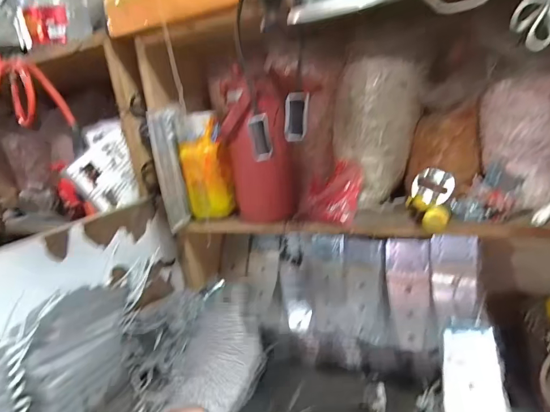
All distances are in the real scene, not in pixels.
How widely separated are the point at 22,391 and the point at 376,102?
53.6 centimetres

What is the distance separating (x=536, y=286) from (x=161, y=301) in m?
0.64

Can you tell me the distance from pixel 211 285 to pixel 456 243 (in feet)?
1.29

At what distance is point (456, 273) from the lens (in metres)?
0.51

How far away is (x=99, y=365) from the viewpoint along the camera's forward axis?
1.365 feet

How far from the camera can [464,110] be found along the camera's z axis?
49.1cm

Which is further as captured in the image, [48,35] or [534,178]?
[48,35]

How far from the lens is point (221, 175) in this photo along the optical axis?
22.27 inches

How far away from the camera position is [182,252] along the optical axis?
644mm

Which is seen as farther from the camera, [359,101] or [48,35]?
[48,35]

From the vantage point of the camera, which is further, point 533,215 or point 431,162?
point 431,162

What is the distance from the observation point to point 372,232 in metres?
0.48

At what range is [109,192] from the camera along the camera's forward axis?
22.03 inches

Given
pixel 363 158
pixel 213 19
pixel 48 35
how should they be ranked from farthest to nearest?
pixel 48 35 → pixel 363 158 → pixel 213 19

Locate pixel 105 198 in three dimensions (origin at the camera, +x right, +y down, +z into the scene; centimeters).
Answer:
(-26.0, -1.1, 55.3)

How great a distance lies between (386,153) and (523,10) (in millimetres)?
234

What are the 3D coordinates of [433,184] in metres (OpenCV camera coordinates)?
(0.223, -0.031, 0.509)

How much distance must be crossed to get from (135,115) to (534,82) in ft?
1.82

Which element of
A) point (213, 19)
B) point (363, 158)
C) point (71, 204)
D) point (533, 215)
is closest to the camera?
point (533, 215)

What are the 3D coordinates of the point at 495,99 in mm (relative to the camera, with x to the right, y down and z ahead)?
(281, -136, 460)

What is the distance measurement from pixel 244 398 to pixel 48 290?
0.35m

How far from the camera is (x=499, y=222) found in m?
0.42

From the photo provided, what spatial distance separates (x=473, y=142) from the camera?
0.49m
